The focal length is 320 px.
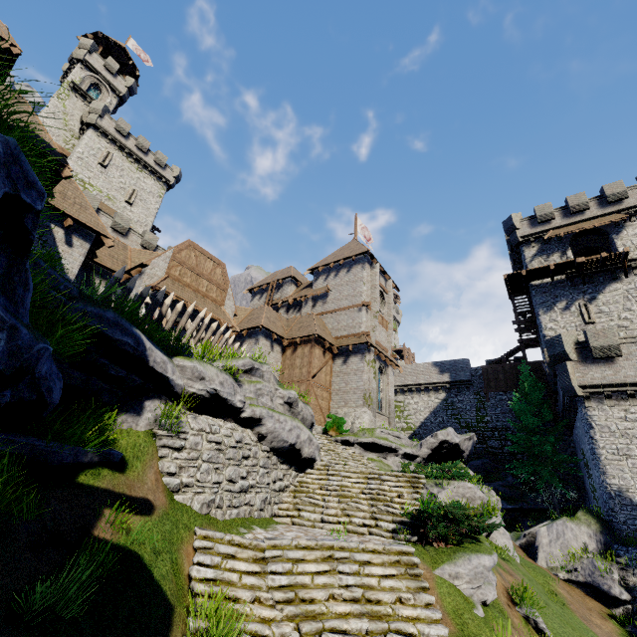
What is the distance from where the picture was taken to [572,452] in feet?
93.9

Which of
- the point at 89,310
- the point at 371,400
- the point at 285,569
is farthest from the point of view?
the point at 371,400

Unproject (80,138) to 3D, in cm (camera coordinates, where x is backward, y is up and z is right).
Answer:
(-3738, 2108, -2797)

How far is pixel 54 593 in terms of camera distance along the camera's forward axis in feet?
12.0

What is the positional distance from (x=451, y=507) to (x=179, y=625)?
303 inches

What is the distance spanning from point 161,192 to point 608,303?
163 ft

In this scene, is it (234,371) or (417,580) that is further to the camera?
(234,371)

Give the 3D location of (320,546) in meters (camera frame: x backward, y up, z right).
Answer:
(-8.22, -5.89, 0.06)

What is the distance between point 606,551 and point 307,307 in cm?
2533

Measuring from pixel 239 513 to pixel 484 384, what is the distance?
106ft

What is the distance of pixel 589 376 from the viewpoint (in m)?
19.4

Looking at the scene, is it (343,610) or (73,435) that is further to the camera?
(343,610)

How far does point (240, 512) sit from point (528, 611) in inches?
348

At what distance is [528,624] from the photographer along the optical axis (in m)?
9.07

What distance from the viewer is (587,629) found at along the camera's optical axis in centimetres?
1209

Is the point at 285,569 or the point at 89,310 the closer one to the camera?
the point at 89,310

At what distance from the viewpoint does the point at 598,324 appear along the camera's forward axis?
24984mm

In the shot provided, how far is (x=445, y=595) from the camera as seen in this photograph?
7.70 m

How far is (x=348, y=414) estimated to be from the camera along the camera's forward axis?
929 inches

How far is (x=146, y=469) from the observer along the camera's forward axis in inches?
291

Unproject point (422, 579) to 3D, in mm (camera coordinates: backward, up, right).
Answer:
(-7758, -6364, 2533)

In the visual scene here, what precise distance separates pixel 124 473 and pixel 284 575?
165 inches

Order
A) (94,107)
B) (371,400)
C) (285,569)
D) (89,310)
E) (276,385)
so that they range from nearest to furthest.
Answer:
(89,310) < (285,569) < (276,385) < (371,400) < (94,107)
